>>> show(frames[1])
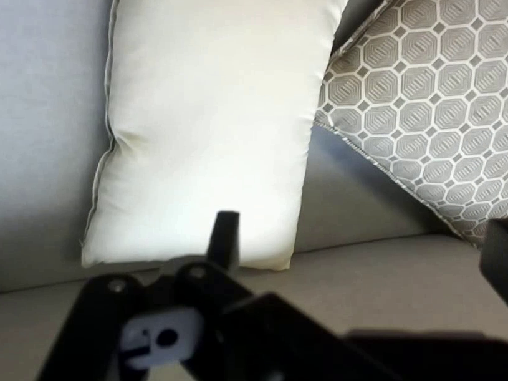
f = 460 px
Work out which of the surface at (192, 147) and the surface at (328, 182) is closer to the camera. That's the surface at (192, 147).
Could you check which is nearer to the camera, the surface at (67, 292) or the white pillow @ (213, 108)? The white pillow @ (213, 108) is closer to the camera.
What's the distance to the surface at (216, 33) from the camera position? Maybe 47.9cm.
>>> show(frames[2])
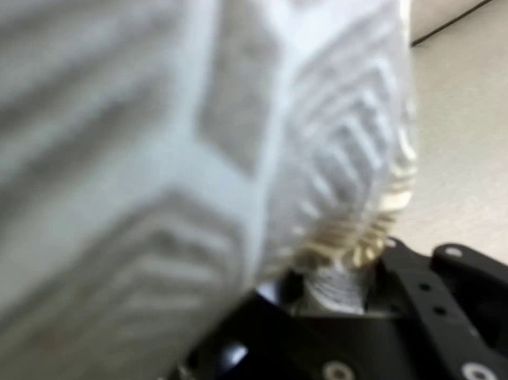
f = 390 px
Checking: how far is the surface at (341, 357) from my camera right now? About 7.4cm.
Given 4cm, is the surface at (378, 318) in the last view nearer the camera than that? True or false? False
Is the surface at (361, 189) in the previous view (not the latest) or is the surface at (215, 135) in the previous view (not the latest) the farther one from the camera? The surface at (361, 189) in the previous view (not the latest), by depth.
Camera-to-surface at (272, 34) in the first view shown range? Estimated at 49.3cm.
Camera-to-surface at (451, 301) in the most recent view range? It's roughly 9.6cm from the lens.
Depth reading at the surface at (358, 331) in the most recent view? I'd say 9.2cm.
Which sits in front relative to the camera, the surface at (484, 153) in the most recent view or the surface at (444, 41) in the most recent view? The nearer one is the surface at (484, 153) in the most recent view.
